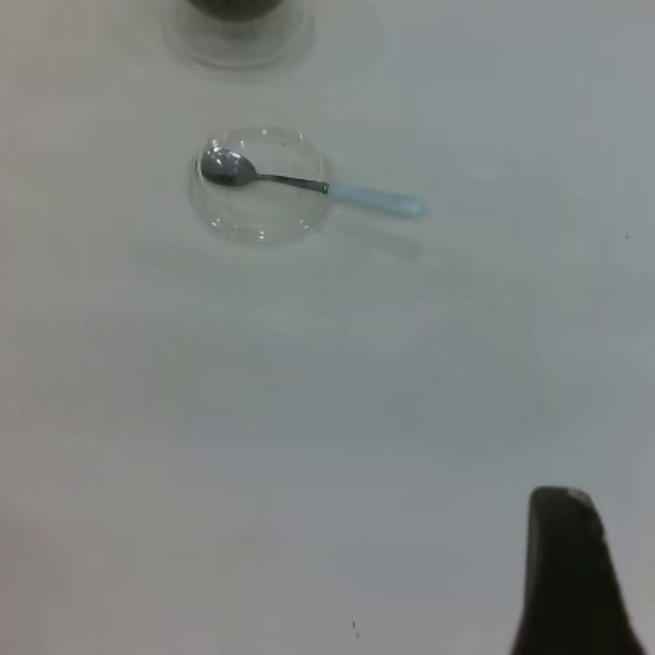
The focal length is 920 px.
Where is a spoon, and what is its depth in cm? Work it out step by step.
Location: (223, 166)
Edge pixels: (199, 160), (421, 216)
Span in the image = √((421 − 199)² + (216 − 160)²) = 229 px
Real span ≈ 13.8 cm
Distance from the camera = focal length × real span ÷ span in the image = 920 × 13.8 ÷ 229 = 55.4 cm
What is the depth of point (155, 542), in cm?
45.1
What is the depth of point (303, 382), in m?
0.499
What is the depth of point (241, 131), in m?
0.582
